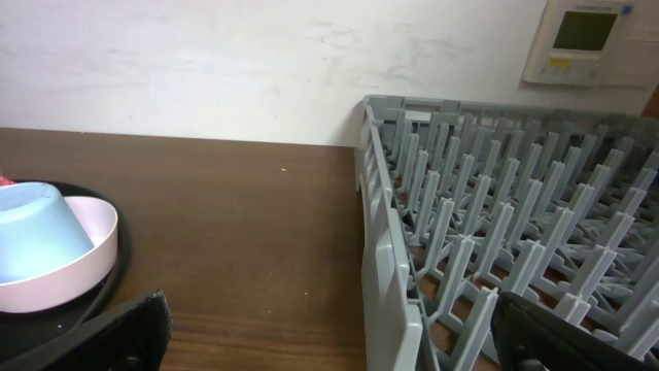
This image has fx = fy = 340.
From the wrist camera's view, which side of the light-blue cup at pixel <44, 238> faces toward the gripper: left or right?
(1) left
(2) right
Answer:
(2)
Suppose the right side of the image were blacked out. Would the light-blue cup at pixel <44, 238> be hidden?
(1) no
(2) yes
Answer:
(1)
